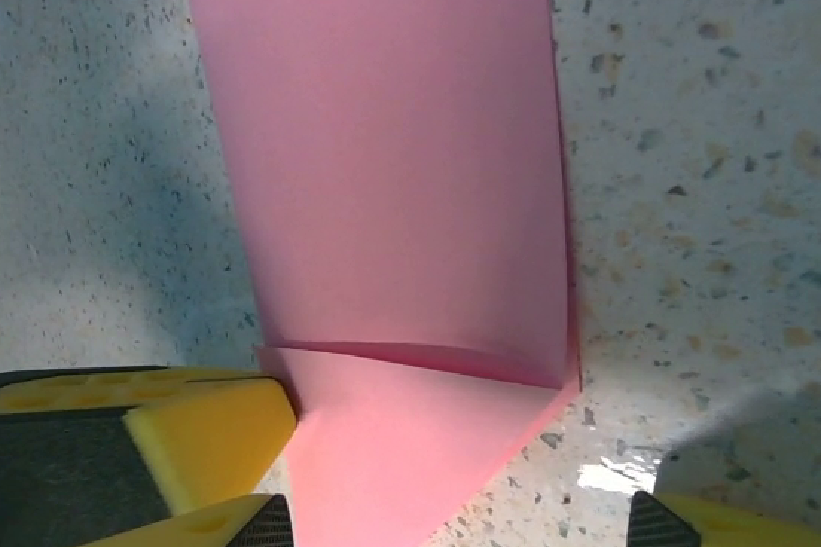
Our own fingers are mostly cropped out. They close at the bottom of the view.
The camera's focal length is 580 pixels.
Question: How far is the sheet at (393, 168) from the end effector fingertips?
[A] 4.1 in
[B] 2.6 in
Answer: [B]

